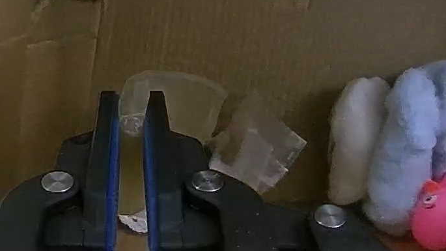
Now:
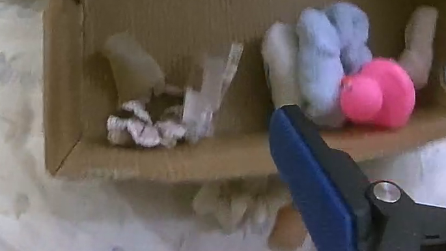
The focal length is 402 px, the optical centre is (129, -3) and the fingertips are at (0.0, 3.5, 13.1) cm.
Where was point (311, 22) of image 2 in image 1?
[410, 98]
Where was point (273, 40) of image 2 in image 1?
[352, 106]
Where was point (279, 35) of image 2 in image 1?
[362, 99]
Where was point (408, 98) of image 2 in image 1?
out of view
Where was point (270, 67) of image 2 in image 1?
[337, 141]
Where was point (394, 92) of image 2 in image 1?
out of view
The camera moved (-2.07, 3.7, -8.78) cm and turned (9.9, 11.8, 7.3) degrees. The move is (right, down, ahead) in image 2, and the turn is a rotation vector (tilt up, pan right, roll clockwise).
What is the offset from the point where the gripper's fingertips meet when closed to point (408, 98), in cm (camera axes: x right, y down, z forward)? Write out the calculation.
In image 1: out of view, so can't triangulate
Depth by eye ≈ 19.6 cm
Right of the camera ≈ 17.0 cm
Down from the camera ≈ 6.1 cm
Offset = (right, down, depth) − fingertips = (17.0, 6.1, 19.6) − (0.0, 3.5, 13.1) = (17.0, 2.6, 6.5) cm
Between the fingers? no
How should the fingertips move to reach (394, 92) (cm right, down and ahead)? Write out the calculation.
In image 1: out of view, so can't triangulate
Depth by eye ≈ 20.0 cm
Right of the camera ≈ 16.0 cm
Down from the camera ≈ 5.7 cm
Offset = (right, down, depth) − fingertips = (16.0, 5.7, 20.0) − (0.0, 3.5, 13.1) = (16.0, 2.2, 6.9) cm
Between the fingers? no
